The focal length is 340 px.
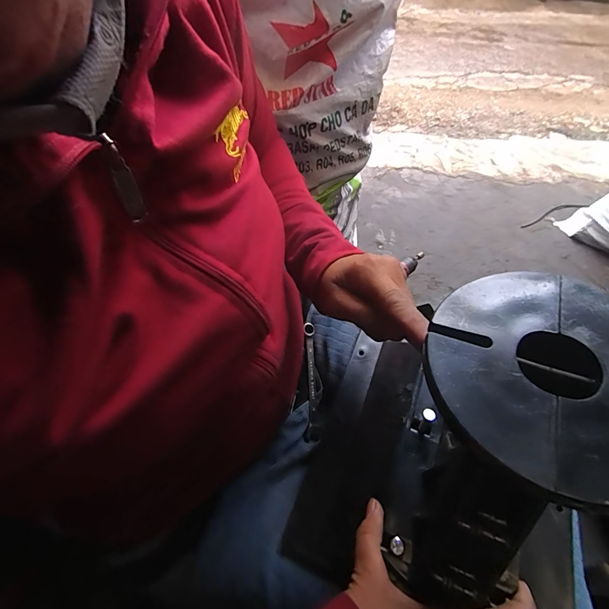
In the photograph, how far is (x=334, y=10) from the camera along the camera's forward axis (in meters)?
0.421

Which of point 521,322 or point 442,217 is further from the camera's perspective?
point 442,217

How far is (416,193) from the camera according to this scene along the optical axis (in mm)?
1335

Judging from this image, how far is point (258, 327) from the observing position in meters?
0.230

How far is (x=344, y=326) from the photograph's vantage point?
43.3 centimetres

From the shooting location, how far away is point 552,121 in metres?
2.009

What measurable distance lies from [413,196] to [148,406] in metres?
1.327

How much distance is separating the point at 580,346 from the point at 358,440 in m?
0.232

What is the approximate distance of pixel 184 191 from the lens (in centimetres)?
20.8

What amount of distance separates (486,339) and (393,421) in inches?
7.93

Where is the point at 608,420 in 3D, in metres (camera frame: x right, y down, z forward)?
(0.132, 0.051, 0.149)

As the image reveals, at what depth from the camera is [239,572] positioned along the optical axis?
301 millimetres

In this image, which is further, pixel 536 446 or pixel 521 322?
pixel 521 322

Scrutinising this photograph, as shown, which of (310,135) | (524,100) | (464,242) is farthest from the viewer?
(524,100)

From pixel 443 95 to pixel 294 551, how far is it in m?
2.644

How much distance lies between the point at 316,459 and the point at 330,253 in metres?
0.208

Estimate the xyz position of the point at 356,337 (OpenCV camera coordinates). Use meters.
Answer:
(0.065, 0.041, 0.425)

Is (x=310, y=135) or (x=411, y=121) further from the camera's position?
(x=411, y=121)

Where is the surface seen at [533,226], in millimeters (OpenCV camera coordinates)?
(841, -287, 1260)

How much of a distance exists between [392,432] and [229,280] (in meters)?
0.237

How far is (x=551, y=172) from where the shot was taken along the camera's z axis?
146.4 centimetres

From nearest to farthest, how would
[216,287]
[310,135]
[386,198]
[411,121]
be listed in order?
[216,287], [310,135], [386,198], [411,121]

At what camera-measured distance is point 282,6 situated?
14.90 inches
